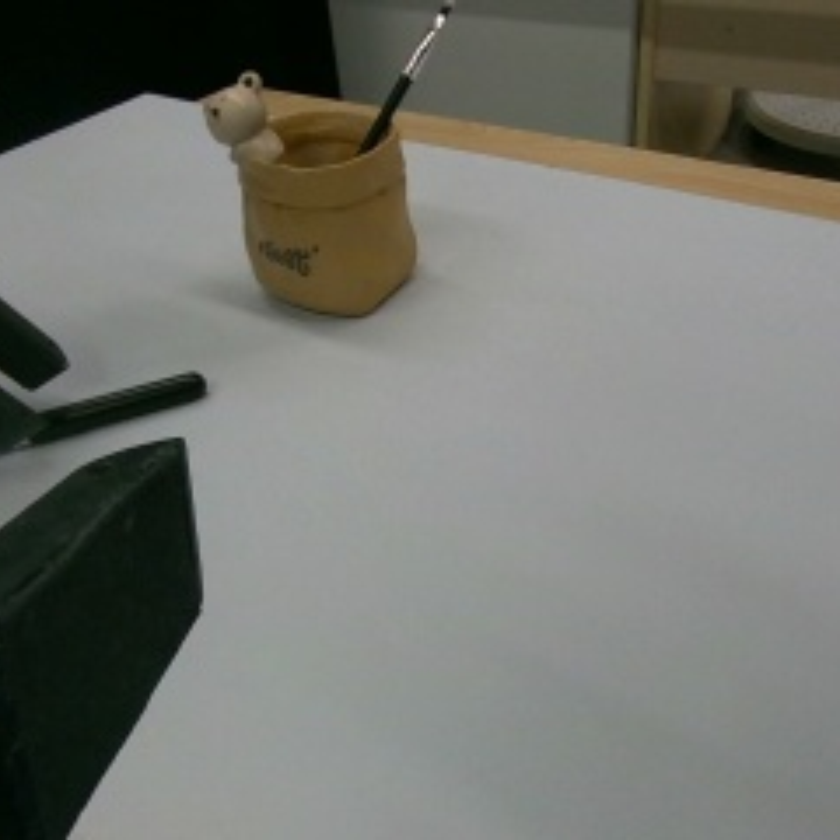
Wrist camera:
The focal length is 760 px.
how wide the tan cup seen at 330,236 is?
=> 2.9 inches
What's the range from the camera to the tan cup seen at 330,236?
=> 13.5 inches
